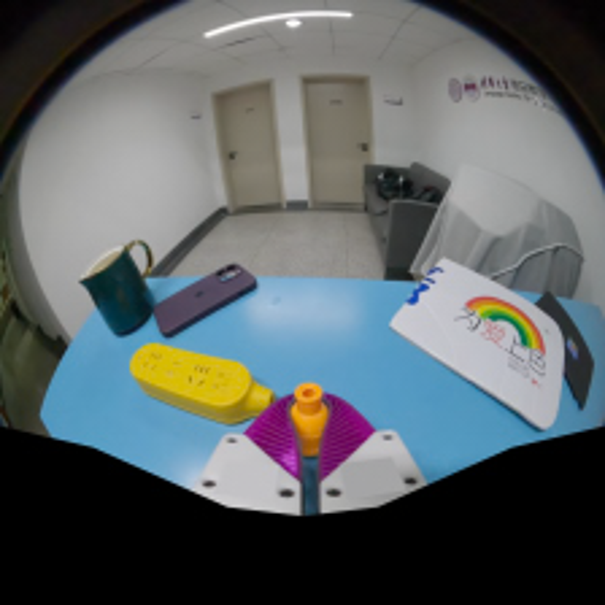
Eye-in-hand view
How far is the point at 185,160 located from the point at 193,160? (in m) The point at 185,160 and the point at 193,160 are 0.19 metres apart.
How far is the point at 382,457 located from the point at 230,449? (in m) The point at 382,457 and the point at 230,449 are 0.06 metres apart.
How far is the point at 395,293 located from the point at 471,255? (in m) The point at 395,293 and the point at 471,255 are 0.46 metres apart.
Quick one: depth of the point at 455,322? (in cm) The point at 455,322 sits 26 centimetres from the camera.
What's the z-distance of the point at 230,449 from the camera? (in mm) The depth of the point at 230,449 is 84 millimetres.
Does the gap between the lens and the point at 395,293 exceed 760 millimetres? No.
